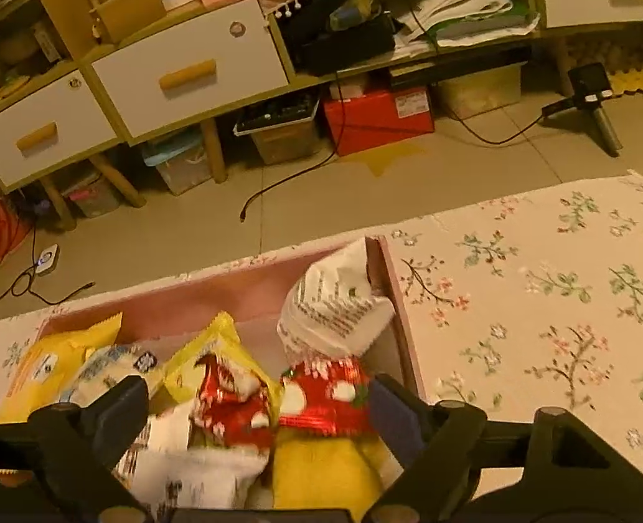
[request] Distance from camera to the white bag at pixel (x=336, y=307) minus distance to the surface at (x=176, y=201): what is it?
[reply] -84.9 cm
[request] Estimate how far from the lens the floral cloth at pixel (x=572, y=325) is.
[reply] 24.6 cm
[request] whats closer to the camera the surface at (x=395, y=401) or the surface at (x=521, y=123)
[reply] the surface at (x=395, y=401)
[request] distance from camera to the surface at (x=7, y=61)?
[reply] 86.9 cm
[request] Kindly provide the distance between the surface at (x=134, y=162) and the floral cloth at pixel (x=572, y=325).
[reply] 104.5 cm
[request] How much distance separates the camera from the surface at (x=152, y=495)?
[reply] 17.1 cm
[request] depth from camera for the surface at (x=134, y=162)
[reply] 105.1 cm
